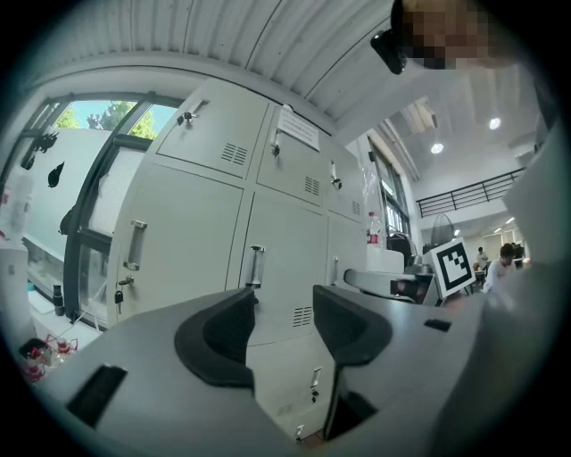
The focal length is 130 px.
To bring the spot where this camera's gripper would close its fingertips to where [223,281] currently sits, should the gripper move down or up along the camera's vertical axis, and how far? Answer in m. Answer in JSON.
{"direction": "down", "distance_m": 0.079}

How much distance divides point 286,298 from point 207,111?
25.24 inches

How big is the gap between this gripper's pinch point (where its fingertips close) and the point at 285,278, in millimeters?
274

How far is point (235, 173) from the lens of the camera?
1.144ft

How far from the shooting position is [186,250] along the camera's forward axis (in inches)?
10.20

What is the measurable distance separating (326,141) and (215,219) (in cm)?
64.0

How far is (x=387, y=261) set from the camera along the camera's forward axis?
61.6 centimetres

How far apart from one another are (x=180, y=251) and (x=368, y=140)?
476.2cm

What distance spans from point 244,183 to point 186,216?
0.173m

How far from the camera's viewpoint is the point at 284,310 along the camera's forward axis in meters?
0.346

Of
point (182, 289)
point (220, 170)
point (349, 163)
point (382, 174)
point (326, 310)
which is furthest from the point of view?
point (382, 174)

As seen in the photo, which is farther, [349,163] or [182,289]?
[349,163]

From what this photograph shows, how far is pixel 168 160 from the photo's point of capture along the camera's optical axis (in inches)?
10.22

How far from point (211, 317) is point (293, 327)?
40.5 centimetres

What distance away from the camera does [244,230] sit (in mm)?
334

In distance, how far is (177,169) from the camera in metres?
0.272

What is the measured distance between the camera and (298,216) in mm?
429

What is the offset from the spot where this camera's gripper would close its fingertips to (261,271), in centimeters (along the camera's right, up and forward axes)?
(-6.7, -6.8, 22.6)

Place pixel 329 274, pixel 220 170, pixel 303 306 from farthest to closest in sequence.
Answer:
pixel 329 274, pixel 303 306, pixel 220 170

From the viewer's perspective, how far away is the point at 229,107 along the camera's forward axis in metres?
0.370

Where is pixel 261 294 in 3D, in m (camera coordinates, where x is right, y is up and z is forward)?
(-0.059, -0.180, 0.325)

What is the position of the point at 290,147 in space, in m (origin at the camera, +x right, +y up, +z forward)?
(0.022, 0.293, 0.471)

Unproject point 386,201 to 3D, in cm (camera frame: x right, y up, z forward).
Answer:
(250.2, 57.9, 281.5)

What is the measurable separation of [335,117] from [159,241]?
200.8cm

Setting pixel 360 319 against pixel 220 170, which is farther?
pixel 220 170

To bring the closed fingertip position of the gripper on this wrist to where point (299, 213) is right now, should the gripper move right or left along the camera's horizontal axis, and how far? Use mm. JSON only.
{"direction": "right", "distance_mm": 40}

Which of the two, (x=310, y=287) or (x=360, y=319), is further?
(x=310, y=287)
